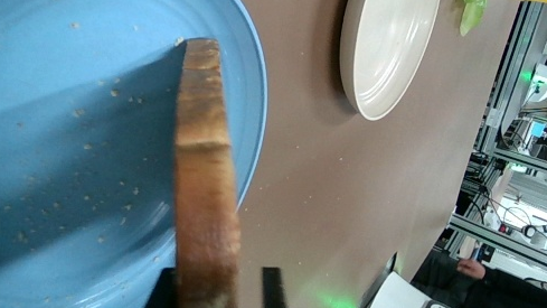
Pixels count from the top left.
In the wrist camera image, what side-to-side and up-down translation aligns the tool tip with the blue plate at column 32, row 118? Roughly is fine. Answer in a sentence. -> Correction is 3 inches to the left and 3 inches up.
